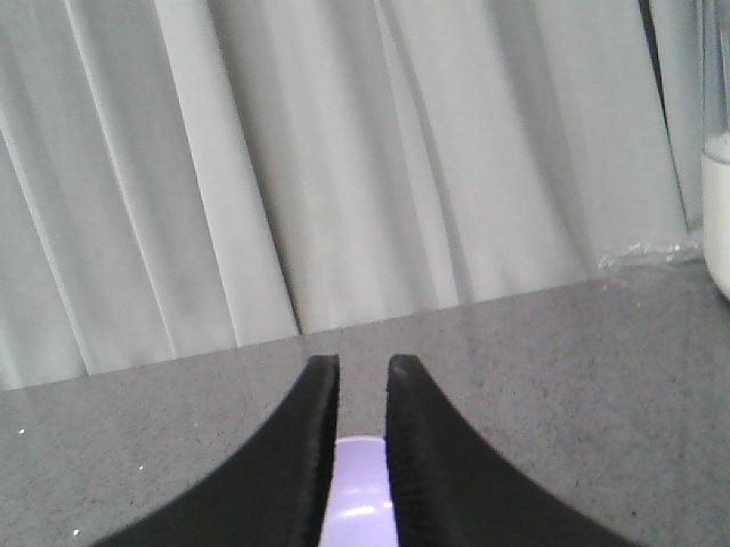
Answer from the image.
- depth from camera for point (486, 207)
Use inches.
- approximately 30.7 in
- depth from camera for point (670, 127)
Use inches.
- approximately 28.7 in
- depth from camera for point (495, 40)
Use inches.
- approximately 27.7 in
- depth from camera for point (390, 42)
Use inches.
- approximately 28.9 in
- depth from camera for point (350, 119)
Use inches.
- approximately 29.6 in
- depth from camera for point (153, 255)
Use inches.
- approximately 31.2 in
